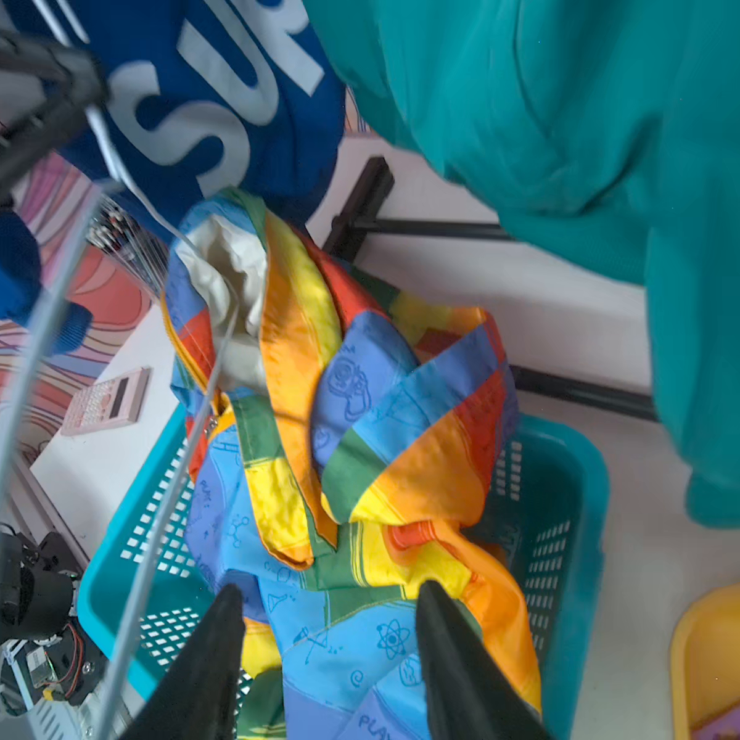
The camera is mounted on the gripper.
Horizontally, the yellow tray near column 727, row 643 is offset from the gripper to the right.
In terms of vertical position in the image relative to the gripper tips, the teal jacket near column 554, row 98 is further up.
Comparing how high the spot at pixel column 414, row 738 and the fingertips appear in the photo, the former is lower.
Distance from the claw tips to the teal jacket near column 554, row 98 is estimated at 170 millimetres.
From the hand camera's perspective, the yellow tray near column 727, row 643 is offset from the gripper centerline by 168 millimetres down.
